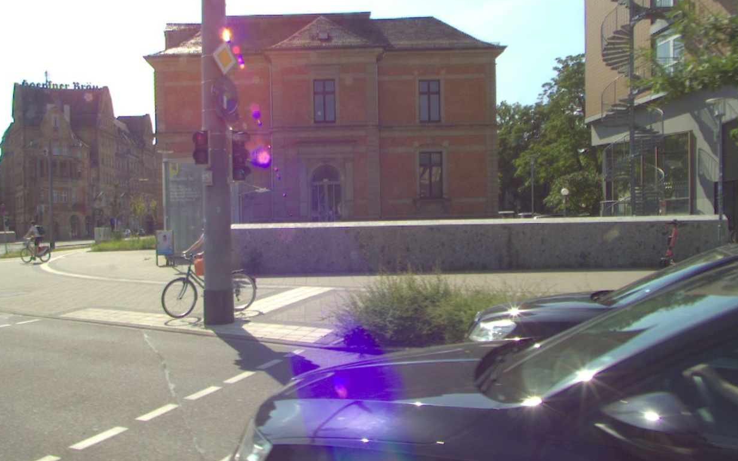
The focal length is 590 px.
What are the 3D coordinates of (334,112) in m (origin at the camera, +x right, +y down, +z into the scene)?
(-2.40, -7.70, 39.69)

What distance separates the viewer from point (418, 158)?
34.9m

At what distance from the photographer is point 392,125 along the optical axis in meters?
34.7

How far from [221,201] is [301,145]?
941 inches

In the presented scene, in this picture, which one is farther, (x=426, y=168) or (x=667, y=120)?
(x=426, y=168)

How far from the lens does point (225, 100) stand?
9637 millimetres

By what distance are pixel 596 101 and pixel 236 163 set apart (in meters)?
35.9

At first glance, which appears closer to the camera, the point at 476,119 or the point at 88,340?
the point at 88,340

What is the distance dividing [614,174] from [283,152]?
68.8 ft

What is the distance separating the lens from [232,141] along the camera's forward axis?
31.0 feet

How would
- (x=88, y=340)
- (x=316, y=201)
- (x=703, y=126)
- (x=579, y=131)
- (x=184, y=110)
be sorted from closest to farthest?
(x=88, y=340) → (x=703, y=126) → (x=184, y=110) → (x=316, y=201) → (x=579, y=131)

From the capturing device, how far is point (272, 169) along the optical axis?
33829 millimetres

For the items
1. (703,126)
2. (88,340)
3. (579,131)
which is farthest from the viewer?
(579,131)

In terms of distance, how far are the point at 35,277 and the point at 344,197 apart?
62.1 ft

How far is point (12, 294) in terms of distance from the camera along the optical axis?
14010mm

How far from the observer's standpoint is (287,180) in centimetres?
3330

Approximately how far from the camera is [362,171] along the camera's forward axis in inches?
1329

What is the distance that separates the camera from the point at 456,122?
115 feet

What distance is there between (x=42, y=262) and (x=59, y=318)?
1605 centimetres

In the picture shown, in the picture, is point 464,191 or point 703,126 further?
point 464,191

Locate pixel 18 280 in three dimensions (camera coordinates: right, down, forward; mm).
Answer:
(-10684, 1484, 16722)

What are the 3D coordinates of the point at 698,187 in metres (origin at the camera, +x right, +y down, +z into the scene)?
(16.11, -2.04, 31.39)

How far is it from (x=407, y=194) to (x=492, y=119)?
6.46 meters
